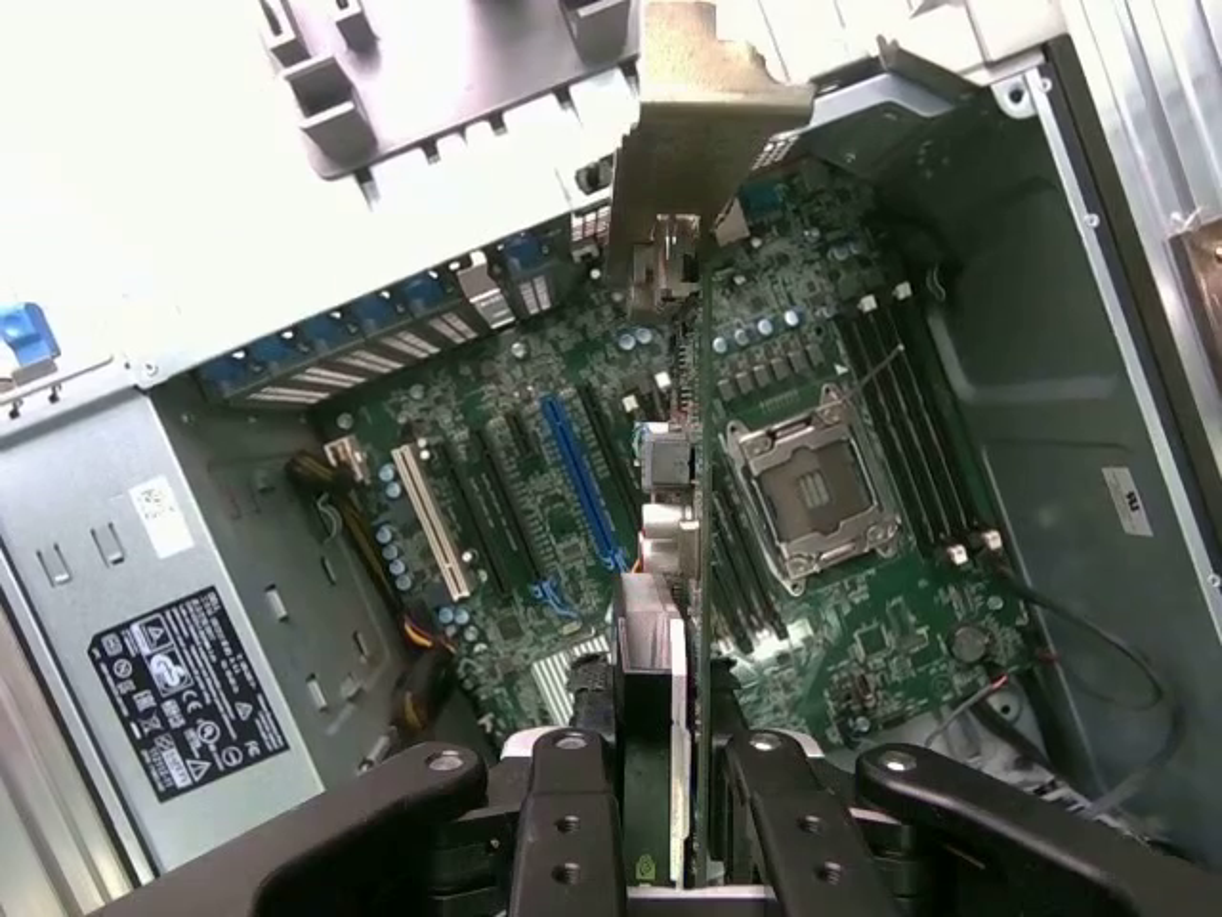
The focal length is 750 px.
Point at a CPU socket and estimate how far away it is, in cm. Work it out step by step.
Pixel: (808, 478)
Opposite edges: (787, 419), (840, 562)
Apparent size = √((840 - 787)² + (562 - 419)²) = 153 px
Physical size ≈ 8.4 cm
Distance from the camera = focal length × physical size / apparent size = 750 × 8.4 / 153 = 41.2 cm
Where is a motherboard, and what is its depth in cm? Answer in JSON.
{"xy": [860, 619], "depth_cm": 41.8}
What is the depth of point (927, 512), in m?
0.414
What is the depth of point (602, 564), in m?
0.410
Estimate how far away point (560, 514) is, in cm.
40.9
